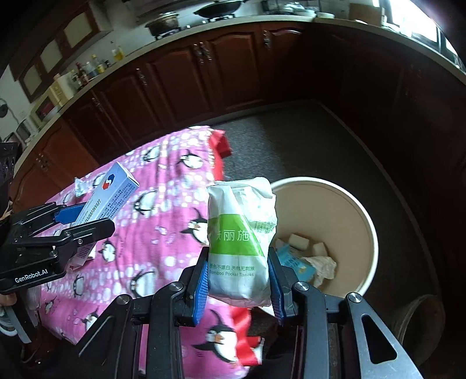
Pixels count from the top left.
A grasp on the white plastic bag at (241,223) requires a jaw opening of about 1.4 inches.
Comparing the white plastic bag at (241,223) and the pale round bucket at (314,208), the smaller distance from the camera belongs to the white plastic bag.
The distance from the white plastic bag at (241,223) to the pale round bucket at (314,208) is 13.1 inches.
